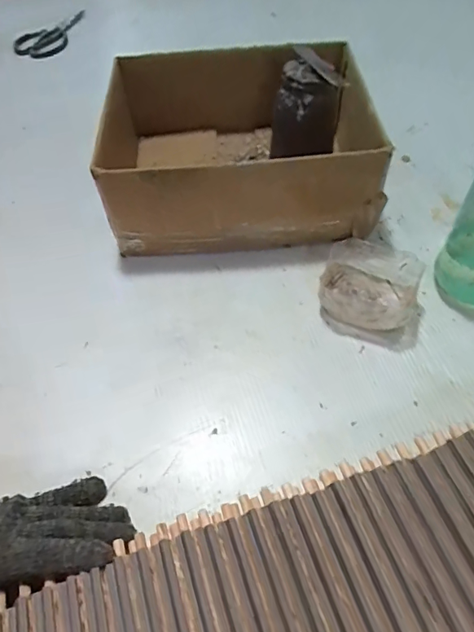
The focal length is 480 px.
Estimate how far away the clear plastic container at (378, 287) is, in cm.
51.6
